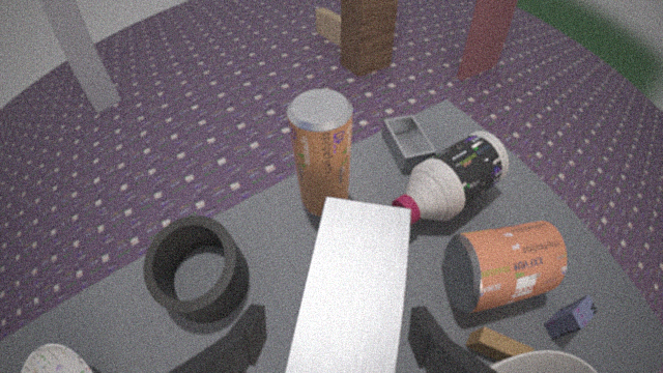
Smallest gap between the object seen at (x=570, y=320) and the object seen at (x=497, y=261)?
1.1 inches
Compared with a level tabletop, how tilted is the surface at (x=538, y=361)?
81°
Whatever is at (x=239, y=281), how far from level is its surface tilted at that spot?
90°
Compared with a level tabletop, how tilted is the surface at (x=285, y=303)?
0°
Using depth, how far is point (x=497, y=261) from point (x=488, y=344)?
3.0 inches
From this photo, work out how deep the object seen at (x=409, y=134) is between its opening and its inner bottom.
1.0 inches
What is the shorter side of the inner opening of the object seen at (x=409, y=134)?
1.4 inches
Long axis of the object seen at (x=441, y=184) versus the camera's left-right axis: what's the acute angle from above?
32°
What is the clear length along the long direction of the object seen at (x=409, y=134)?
2.5 inches
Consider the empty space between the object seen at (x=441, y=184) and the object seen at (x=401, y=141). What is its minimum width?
0.4 inches
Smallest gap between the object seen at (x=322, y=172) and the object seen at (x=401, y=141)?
2.9 inches
